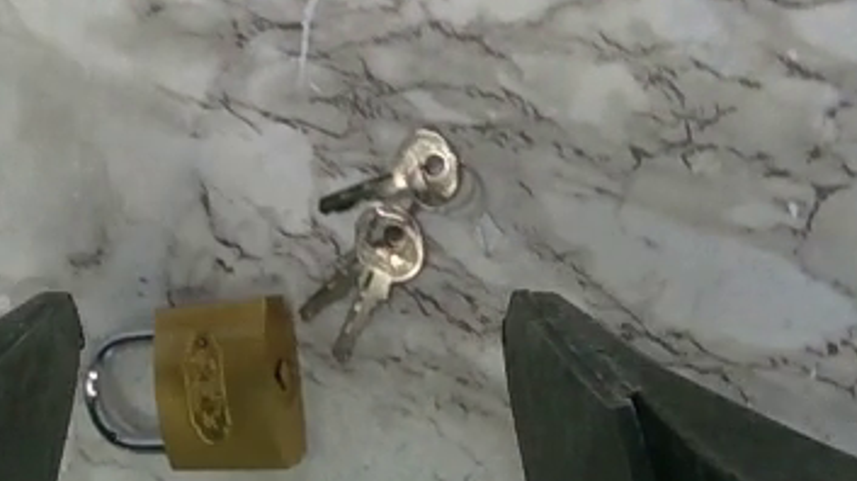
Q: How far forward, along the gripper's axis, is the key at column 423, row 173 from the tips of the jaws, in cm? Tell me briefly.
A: About 8.7 cm, forward only.
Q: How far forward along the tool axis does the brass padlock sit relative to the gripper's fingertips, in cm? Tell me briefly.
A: 5.3 cm more.
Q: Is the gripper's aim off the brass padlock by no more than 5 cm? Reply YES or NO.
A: NO
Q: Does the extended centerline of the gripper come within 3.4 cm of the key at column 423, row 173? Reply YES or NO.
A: NO
